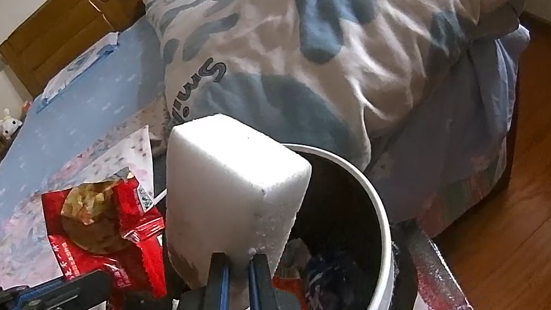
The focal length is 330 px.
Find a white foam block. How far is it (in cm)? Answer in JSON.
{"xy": [233, 184], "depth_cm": 10.3}
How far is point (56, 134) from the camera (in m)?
1.143
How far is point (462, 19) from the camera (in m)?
0.296
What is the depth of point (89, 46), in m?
2.075
